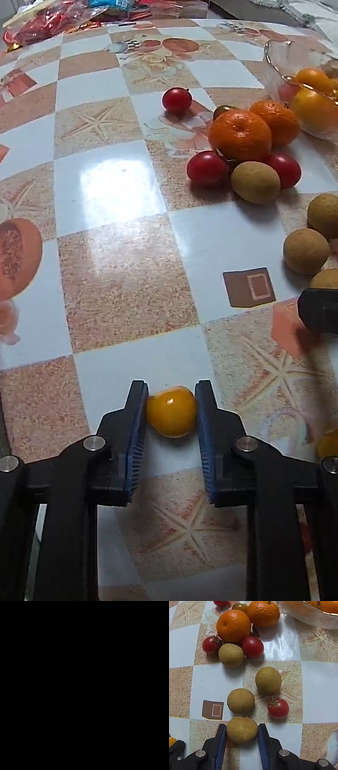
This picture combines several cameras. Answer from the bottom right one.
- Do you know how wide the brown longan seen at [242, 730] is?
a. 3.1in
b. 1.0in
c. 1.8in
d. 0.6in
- b
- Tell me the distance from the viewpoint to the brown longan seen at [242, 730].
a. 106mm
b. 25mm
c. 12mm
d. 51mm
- a
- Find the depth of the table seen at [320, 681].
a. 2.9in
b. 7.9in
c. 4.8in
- c
